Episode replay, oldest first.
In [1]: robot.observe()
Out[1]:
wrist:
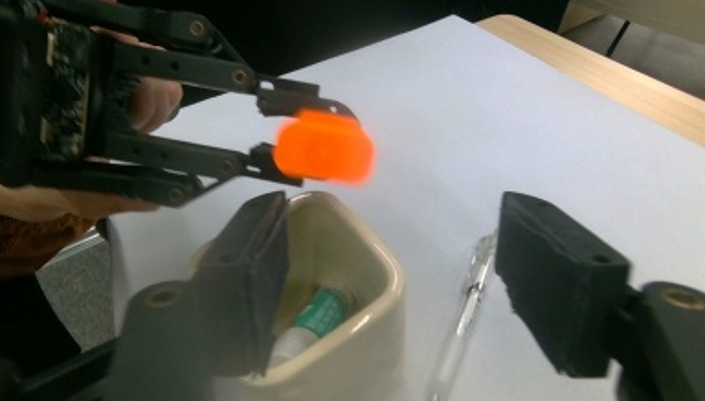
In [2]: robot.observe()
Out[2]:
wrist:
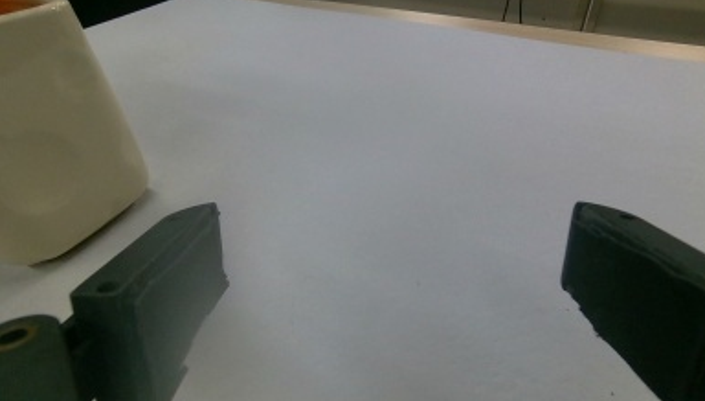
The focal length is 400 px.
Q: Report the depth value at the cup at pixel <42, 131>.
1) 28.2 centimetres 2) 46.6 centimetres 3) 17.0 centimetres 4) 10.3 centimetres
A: 3)
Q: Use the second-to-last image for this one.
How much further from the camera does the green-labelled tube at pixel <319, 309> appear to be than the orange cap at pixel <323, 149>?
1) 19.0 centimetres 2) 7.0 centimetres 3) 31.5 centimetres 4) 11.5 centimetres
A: 2)
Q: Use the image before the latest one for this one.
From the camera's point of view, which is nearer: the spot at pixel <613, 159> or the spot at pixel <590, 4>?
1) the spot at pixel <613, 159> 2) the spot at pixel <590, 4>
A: 1)
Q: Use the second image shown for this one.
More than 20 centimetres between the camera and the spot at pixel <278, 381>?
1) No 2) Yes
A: 1)
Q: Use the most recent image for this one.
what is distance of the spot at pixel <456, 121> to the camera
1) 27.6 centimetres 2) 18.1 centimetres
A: 1)
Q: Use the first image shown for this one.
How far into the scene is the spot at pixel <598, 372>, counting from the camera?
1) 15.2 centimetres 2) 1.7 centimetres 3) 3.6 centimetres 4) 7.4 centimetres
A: 4)
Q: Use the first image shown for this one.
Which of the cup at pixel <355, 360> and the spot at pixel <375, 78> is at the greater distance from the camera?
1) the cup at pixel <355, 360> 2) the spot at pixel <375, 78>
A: 2)
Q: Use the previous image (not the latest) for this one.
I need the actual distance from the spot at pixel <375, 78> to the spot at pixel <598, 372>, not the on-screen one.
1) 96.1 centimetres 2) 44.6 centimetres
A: 2)
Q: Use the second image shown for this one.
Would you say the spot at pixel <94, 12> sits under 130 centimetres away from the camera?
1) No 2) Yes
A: 2)
